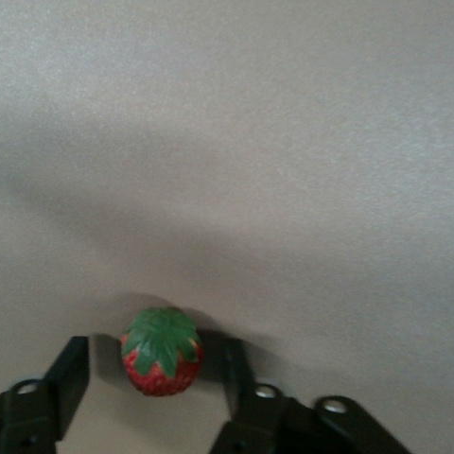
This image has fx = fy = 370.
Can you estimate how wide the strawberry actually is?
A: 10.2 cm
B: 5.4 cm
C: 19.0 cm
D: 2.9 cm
D: 2.9 cm

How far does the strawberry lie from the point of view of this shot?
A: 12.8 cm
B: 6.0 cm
A: 12.8 cm

